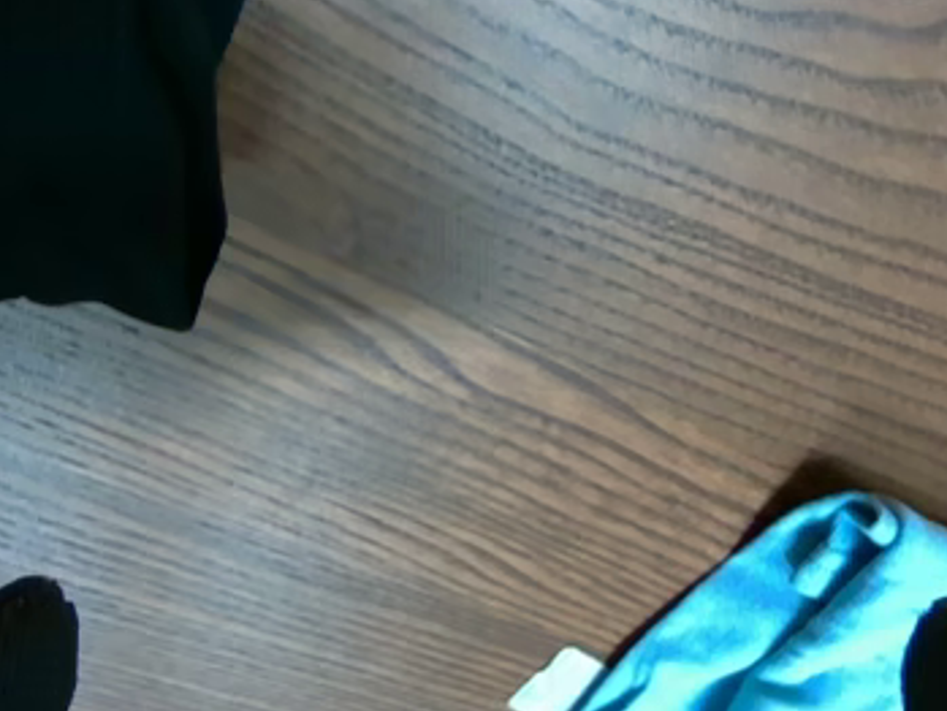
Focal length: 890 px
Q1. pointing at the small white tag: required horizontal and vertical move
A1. Roughly 17mm right and 139mm down.

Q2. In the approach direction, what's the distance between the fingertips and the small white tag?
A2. Around 111mm to go.

